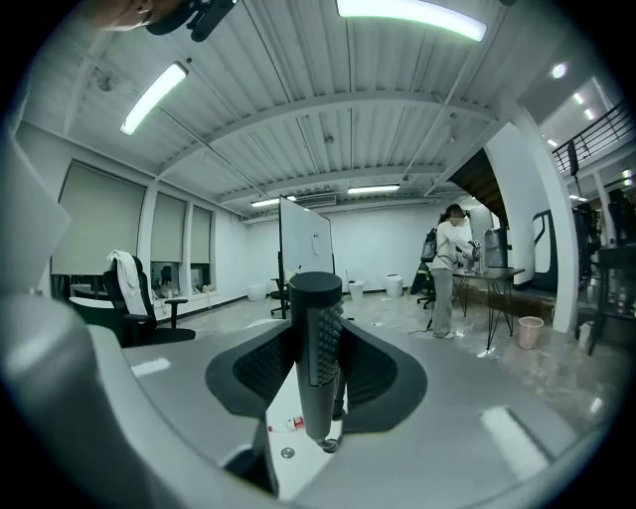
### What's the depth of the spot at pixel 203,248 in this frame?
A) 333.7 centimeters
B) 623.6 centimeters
A

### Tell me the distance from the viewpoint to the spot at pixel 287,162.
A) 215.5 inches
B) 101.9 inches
B

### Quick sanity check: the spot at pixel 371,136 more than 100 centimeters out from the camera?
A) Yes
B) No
A

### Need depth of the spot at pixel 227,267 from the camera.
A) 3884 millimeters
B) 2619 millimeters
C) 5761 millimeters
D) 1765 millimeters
A

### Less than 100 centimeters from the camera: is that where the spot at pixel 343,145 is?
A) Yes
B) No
B

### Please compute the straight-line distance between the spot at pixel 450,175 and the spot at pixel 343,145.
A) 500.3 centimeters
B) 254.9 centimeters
B

